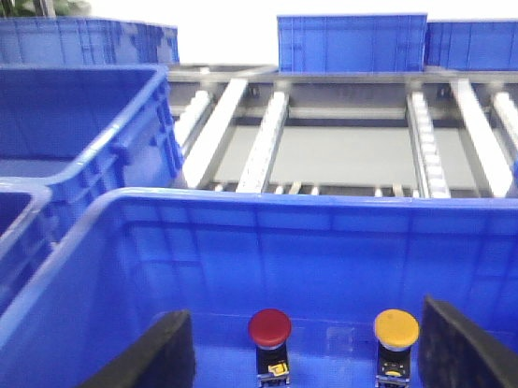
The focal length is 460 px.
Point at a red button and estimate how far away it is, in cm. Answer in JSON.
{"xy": [268, 326], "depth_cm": 40.7}
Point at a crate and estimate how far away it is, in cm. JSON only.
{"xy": [316, 44], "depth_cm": 133.4}
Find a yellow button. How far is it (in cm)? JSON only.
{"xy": [395, 326], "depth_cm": 39.8}
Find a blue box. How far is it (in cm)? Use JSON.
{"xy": [462, 46], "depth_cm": 158.8}
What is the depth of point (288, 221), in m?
0.42
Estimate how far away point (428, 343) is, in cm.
10.9
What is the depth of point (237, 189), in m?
0.74
